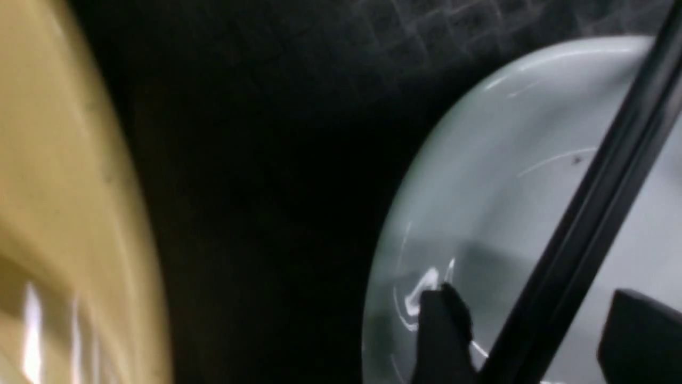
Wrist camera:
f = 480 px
Judge whether the black tray at 266,106 lies more than 220 mm away from the camera. Reply YES or NO.
=> NO
Judge whether the surface at 2,298 lies more than 70 mm away from the camera. Reply YES or NO.
=> YES
Judge whether the white dish at 479,186 lies more than 56 mm away from the camera. Reply YES or NO.
=> YES
Judge whether the black chopsticks at 597,197 lies more than 50 mm away from the camera. Reply YES or NO.
=> YES
Judge whether the mustard-yellow bowl at 64,186 lies more than 310 mm away from the camera. Reply YES or NO.
=> NO
Judge whether the surface at 504,289 lies more than 300 mm away from the camera. Reply YES or NO.
=> NO
Measure the straight-line distance from the black tray at 266,106 to the black chopsticks at 597,197. Tell me briefly.
=> Approximately 86 mm.
